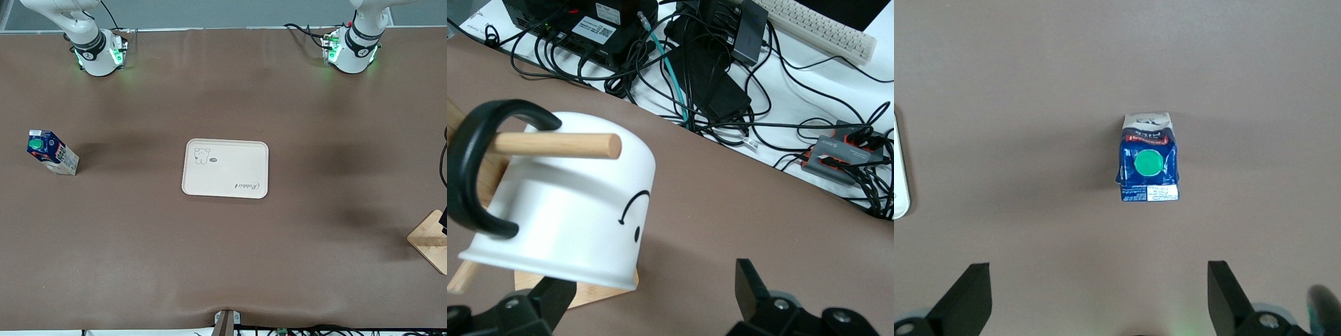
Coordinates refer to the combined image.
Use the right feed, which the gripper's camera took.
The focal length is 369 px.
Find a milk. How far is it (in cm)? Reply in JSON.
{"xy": [1148, 171], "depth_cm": 44.2}
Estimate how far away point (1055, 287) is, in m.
0.708
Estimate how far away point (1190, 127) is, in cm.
63.8
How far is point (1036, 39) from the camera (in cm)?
61.8
